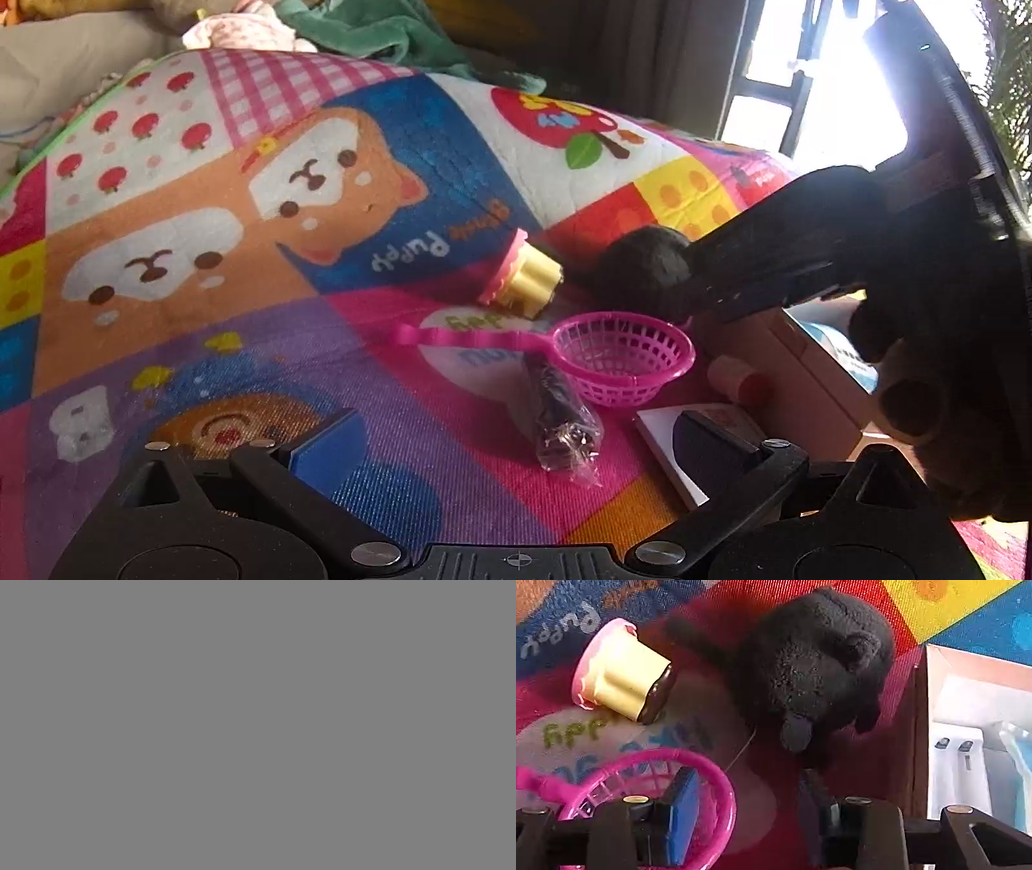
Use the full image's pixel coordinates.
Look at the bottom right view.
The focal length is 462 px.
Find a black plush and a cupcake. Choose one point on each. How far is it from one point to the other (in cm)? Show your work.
Black plush: pixel (814, 667), depth ≈ 21.1 cm
Cupcake: pixel (622, 679), depth ≈ 23.6 cm
Gap in the image plane ≈ 9.6 cm
Depth gap = 23.6 − 21.1 = 2.5 cm
Total distance = √(gap in the image plane² + depth gap²) = √(9.6² + 2.5²) = 9.9 cm
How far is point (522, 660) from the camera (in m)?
0.297
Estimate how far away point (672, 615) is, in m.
0.300
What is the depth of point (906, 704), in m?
0.223
